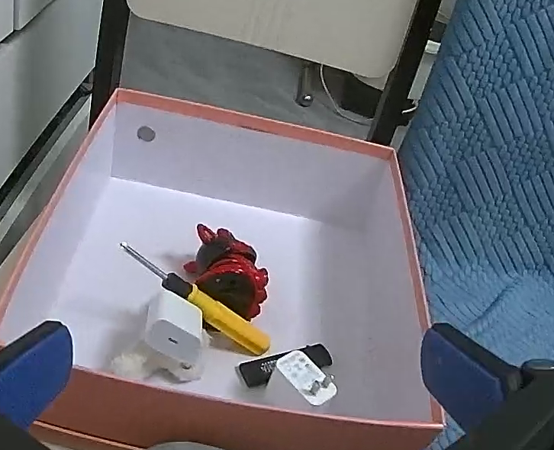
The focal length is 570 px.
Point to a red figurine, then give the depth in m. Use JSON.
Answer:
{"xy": [231, 264], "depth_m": 0.503}

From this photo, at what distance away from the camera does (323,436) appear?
1.181 feet

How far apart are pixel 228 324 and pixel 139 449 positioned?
0.140m

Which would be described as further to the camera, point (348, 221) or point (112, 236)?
point (348, 221)

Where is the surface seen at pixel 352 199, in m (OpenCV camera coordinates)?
(0.085, -0.029, 0.644)

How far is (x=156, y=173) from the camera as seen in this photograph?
634 millimetres

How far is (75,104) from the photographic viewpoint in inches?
35.51

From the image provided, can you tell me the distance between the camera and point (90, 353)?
467mm

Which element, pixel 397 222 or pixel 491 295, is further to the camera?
pixel 491 295

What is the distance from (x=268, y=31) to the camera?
573mm

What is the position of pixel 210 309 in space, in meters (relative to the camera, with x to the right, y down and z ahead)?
(-0.055, 0.070, 0.474)

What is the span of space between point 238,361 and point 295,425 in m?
0.155

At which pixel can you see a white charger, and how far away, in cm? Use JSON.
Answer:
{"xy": [174, 329], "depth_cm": 42.2}

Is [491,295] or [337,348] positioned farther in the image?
[491,295]

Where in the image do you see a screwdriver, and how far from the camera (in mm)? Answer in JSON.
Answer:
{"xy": [208, 302], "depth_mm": 473}

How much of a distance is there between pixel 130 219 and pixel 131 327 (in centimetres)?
14.0

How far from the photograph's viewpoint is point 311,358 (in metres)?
0.504

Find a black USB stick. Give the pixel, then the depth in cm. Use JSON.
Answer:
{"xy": [257, 373], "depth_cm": 48.5}

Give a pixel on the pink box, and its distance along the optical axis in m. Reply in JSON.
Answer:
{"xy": [220, 428], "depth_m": 0.356}

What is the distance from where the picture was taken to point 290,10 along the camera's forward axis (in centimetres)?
55.7

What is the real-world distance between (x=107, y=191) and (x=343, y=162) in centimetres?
26.1

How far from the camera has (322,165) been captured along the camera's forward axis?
2.023 feet
